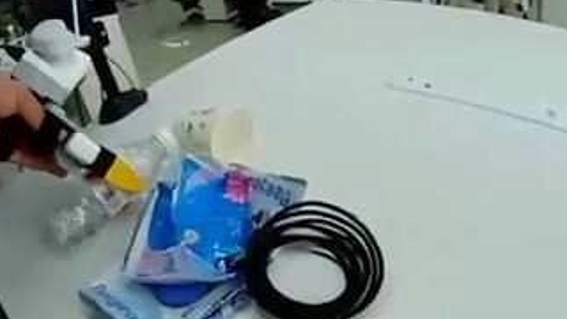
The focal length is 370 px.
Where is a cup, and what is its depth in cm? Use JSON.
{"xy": [220, 133], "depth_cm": 41.8}
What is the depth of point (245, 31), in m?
3.534
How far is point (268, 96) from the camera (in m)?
0.578
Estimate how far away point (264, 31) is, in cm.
89.1
